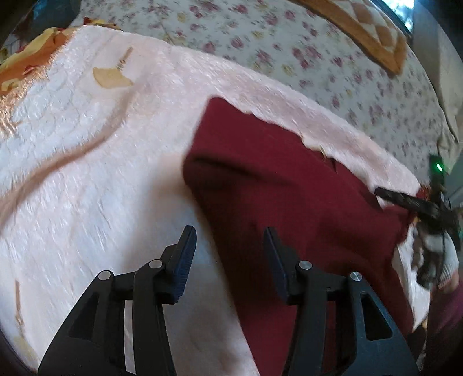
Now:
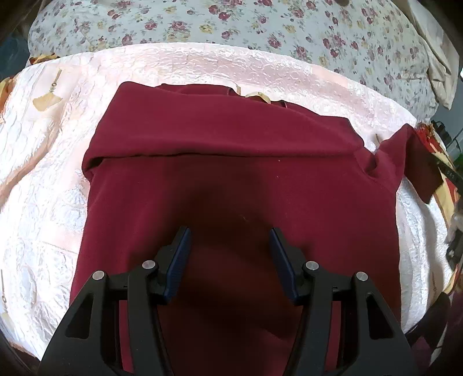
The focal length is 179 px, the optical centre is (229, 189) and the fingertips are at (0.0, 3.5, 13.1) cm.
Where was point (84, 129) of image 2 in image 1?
[156, 131]
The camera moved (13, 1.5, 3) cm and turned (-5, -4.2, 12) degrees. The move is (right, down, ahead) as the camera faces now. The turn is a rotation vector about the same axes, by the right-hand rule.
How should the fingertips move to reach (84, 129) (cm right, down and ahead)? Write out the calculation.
In image 1: (156, 131)
Lens distortion: too large to triangulate
Depth by eye ≈ 18.3 cm
Right of the camera ≈ -21.0 cm
Down from the camera ≈ -8.8 cm
From the fingertips = (right, down, depth) − fingertips = (-21.0, -8.8, 18.3) − (0.0, 3.5, 13.1) = (-21.0, -12.3, 5.2) cm
Would closing now pinch that exact spot? no
